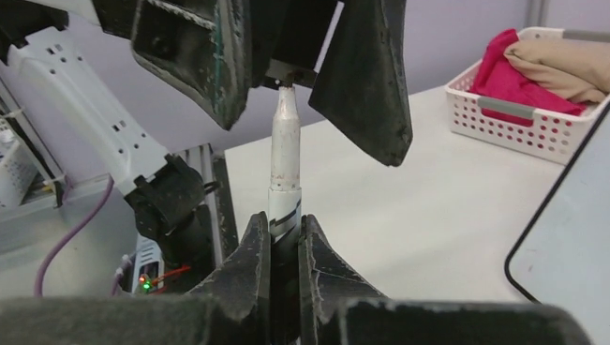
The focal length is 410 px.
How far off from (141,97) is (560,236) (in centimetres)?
67.8

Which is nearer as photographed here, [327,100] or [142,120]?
[327,100]

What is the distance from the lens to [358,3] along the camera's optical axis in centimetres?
17.2

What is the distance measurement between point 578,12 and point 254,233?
2.899ft

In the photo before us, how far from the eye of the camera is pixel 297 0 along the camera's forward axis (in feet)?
0.615

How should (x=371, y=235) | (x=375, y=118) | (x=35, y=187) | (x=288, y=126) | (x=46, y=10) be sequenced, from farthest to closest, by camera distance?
1. (x=35, y=187)
2. (x=371, y=235)
3. (x=46, y=10)
4. (x=375, y=118)
5. (x=288, y=126)

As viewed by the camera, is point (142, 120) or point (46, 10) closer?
point (46, 10)

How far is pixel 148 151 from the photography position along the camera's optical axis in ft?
1.540

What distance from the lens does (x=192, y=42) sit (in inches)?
5.73

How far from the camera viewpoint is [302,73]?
0.672 feet

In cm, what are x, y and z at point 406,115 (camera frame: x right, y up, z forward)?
(3.5, 2.0, 14.3)

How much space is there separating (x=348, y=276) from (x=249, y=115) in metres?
0.751

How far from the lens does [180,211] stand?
19.02 inches

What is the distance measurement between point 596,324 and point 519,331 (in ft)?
1.332

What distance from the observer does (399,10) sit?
0.548 ft

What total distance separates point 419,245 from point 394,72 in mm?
396

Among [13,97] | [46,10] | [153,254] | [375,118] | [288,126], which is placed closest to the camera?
[288,126]

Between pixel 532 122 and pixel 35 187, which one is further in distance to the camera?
pixel 35 187

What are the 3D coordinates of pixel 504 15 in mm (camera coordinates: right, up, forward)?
(410, 323, 843)

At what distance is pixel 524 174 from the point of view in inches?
22.60

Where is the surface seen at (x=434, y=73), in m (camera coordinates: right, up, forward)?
(0.277, 0.212, 0.879)

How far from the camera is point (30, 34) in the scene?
419mm

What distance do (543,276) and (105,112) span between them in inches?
19.18
